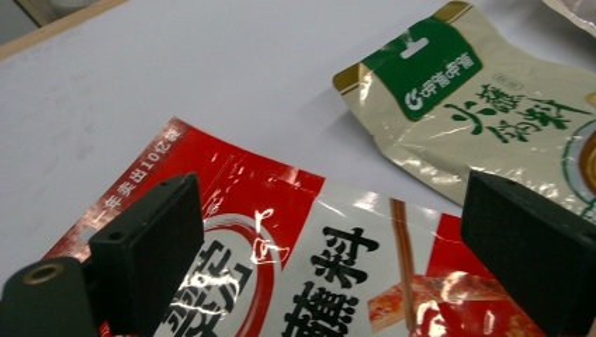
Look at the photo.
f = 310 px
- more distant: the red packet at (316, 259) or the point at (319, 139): The point at (319, 139)
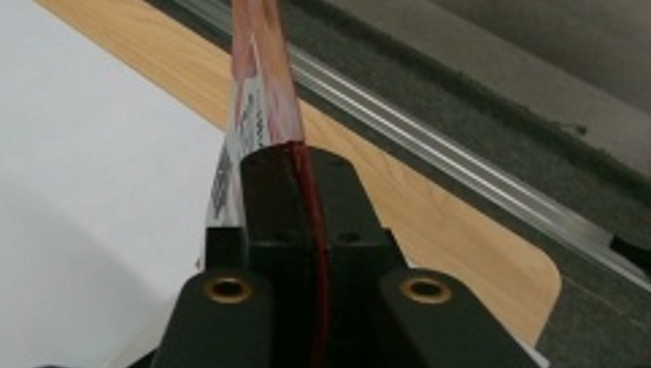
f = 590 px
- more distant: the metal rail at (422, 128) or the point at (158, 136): The metal rail at (422, 128)
